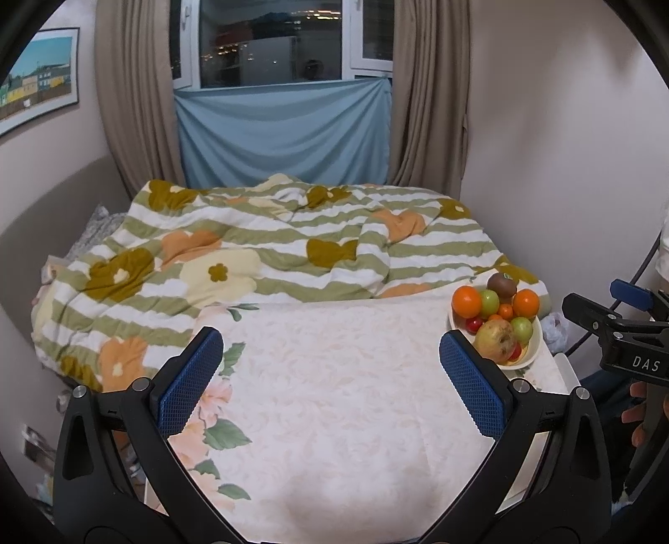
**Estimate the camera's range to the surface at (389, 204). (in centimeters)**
117.2

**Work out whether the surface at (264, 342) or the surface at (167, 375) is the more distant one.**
surface at (264, 342)

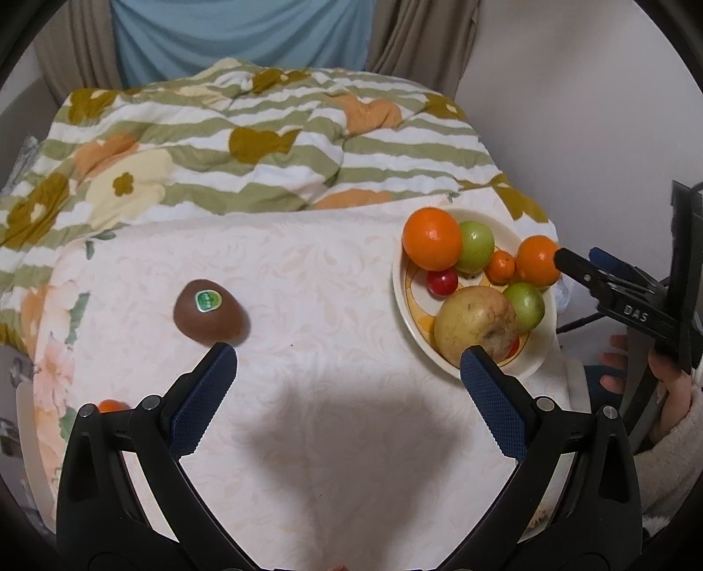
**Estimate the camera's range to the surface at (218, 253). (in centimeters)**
25.5

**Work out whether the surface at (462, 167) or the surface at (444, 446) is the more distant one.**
surface at (462, 167)

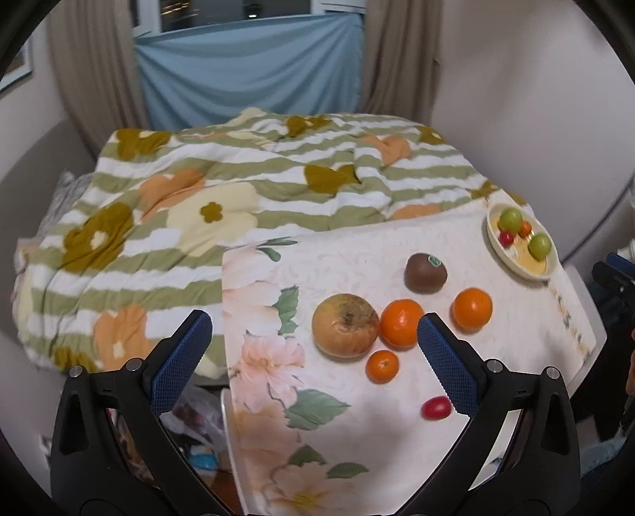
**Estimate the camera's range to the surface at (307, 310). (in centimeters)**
30.2

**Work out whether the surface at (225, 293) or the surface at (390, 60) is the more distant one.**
surface at (390, 60)

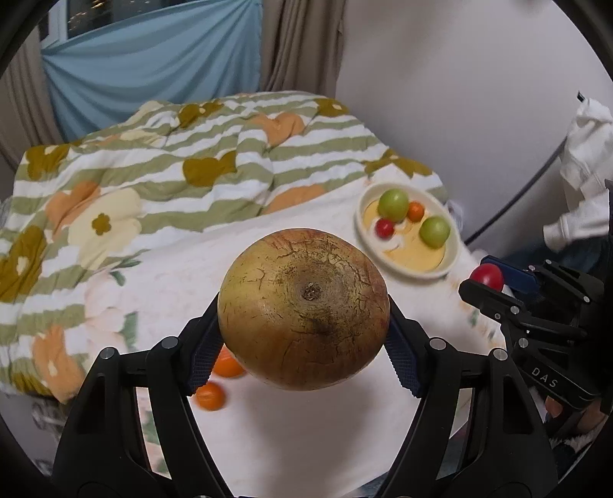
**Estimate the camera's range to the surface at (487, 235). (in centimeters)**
71.1

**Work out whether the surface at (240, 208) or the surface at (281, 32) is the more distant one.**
surface at (281, 32)

